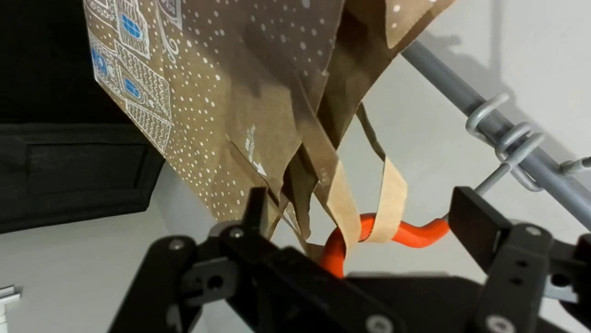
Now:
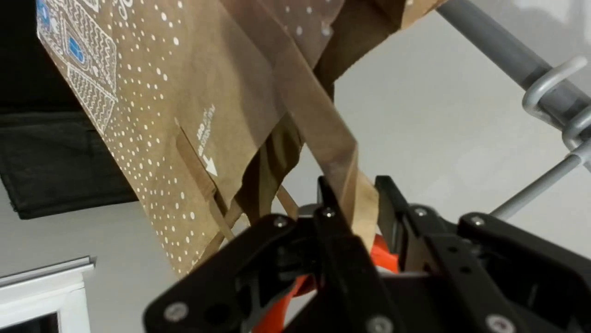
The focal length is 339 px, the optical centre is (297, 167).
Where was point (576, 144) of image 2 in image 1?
[505, 157]
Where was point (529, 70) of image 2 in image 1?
[470, 101]
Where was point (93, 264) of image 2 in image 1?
[19, 294]
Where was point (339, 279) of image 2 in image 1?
on the gripper
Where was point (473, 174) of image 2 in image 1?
[419, 186]
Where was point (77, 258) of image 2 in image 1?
[2, 288]
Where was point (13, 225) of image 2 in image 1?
out of view
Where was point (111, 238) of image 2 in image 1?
[43, 264]
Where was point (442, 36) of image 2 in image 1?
[394, 71]
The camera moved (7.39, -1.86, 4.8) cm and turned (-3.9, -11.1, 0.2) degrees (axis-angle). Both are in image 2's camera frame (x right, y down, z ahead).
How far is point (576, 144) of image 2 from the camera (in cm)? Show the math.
In image 1: (505, 157)
Lens distortion: small
Corrected for the turn = (505, 157) rotated by (3.9, 11.1, -0.2) degrees = (610, 129)
Parallax in x = 610 - 576 = 34 px
Pixels from centre = 610 - 297 = 313 px
Depth = (focal length * move right - pixels from centre * move ahead) / parallax = (339 * 7.39 - 313 * 4.8) / 34 = (2505.21 - 1502.4) / 34 = 1002.81 / 34 = 29.5 cm
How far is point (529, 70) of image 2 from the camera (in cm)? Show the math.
In image 1: (470, 101)
Lens distortion: small
Corrected for the turn = (470, 101) rotated by (3.9, 11.1, -0.2) degrees = (567, 65)
Parallax in x = 567 - 529 = 38 px
Pixels from centre = 567 - 297 = 270 px
Depth = (focal length * move right - pixels from centre * move ahead) / parallax = (339 * 7.39 - 270 * 4.8) / 38 = (2505.21 - 1296) / 38 = 1209.21 / 38 = 31.8 cm
